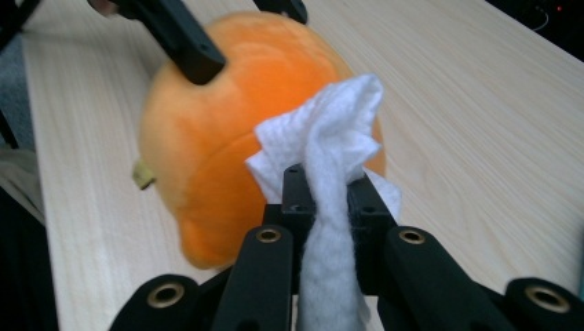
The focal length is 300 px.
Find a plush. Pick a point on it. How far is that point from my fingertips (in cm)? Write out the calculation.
Where the fingertips would meet: pixel (315, 183), depth ≈ 11.2 cm
Plush: pixel (201, 119), depth ≈ 12.6 cm
Forward = object depth - fingertip depth = 12.6 - 11.2 = 1.4 cm
Right of the fingertips ≈ -4.7 cm
Down from the fingertips ≈ -2.6 cm
Distance = sqrt(forward^2 + right^2 + down^2) = sqrt(1.4^2 + (-4.7)^2 + (-2.6)^2) = 5.6 cm
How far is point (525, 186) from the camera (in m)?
0.242
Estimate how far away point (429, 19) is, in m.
0.398
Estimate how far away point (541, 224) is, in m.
0.222
